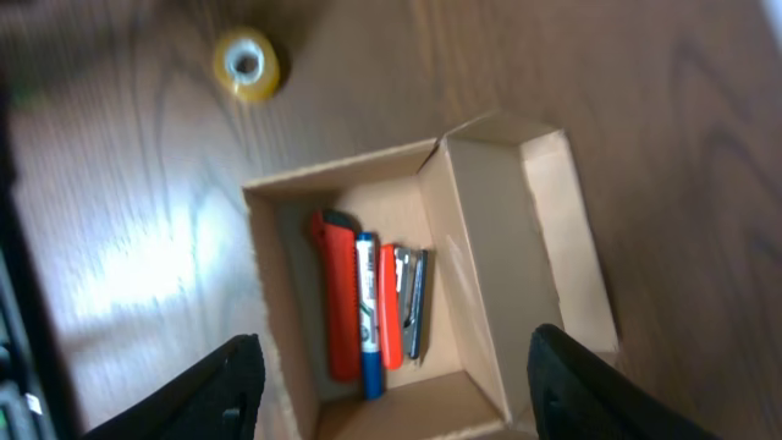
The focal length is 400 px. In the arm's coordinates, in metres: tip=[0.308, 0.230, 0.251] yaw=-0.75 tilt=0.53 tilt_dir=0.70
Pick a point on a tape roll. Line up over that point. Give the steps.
Tape roll: pixel (246, 56)
Spot straight below the gripper: (367, 288)
Offset right in the image ≈ -0.111 m
Offset up in the image ≈ 0.203 m
Image right, in the arm's axes = (cos(yaw), sin(yaw)) = (cos(-0.75), sin(-0.75)) = (0.732, -0.682)
Image up, in the arm's axes = (-sin(yaw), cos(yaw)) = (0.682, 0.732)
Move = offset right × image right + offset up × image up = -0.111 × (0.732, -0.682) + 0.203 × (0.682, 0.732) = (0.057, 0.224) m
Target = tip + move = (0.308, 0.230) + (0.057, 0.224) = (0.365, 0.454) m
Distance to move = √(0.057² + 0.224²) = 0.231 m
Lined up already (within 0.02 m)? 0.231 ≥ 0.02, so no
